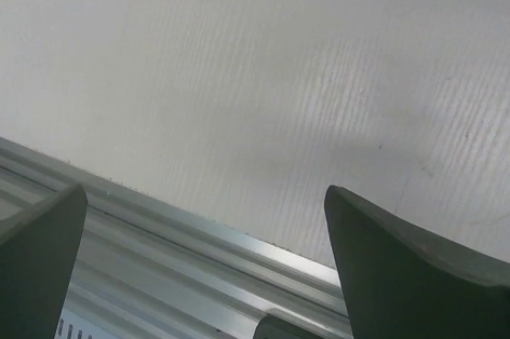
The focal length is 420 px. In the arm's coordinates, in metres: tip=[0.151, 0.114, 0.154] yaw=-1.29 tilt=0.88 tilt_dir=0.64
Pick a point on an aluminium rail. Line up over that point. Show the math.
Aluminium rail: pixel (172, 292)
Going straight down, the gripper lands at: (290, 157)
Error right in the picture: about -0.092 m
Error up in the picture: about -0.111 m
Picture right, in the arm's axes = (cos(yaw), sin(yaw)) = (cos(-1.29), sin(-1.29)) = (0.277, -0.961)
Picture up, in the arm's axes = (-sin(yaw), cos(yaw)) = (0.961, 0.277)
Move = error right * picture right + error up * picture up = -0.092 * (0.277, -0.961) + (-0.111) * (0.961, 0.277) = (-0.132, 0.058) m
Target = tip + move = (0.151, 0.114) + (-0.132, 0.058) = (0.019, 0.172) m
Distance to move = sqrt((-0.132)^2 + 0.058^2) = 0.144 m
Lined up to begin with (within 0.02 m)? 0.144 >= 0.02, so no
